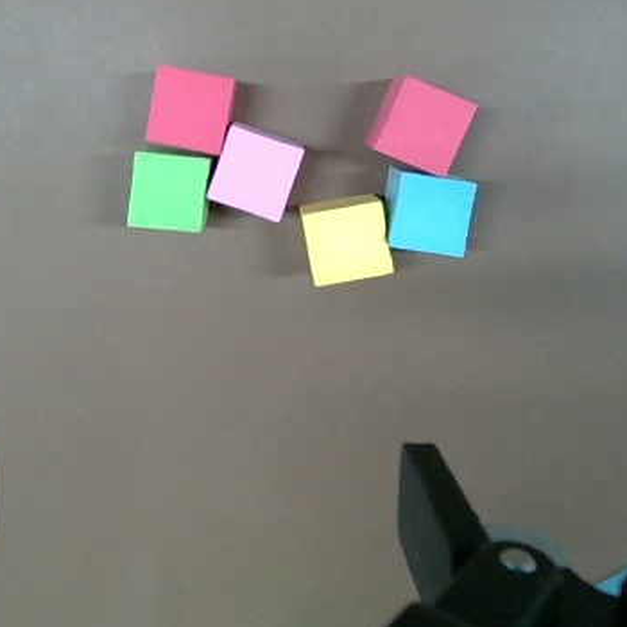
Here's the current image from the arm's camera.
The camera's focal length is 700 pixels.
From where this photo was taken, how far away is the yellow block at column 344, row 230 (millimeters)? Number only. 543
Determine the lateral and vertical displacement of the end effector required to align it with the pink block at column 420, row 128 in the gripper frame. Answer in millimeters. right: 146; up: 96
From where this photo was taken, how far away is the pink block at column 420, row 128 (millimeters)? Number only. 528
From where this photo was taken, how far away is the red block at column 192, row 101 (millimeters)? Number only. 535
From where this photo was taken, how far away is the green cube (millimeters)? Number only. 545
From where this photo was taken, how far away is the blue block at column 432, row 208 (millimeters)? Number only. 536
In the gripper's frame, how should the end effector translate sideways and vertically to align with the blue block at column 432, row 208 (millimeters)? right: 158; up: 35
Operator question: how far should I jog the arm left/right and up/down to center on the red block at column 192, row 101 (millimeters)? left: 27; up: 117
